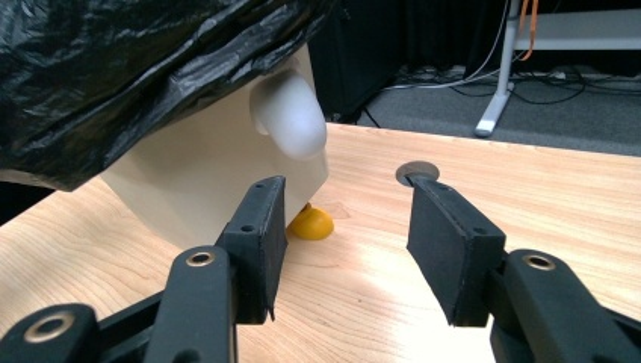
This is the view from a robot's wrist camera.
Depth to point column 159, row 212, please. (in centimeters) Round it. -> 22 cm
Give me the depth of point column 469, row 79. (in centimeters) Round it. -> 181 cm
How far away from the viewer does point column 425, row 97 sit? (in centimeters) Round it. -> 181 cm
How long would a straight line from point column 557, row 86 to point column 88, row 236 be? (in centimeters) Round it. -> 197 cm
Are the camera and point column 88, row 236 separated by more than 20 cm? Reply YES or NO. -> YES
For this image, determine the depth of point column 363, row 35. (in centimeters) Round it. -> 162 cm
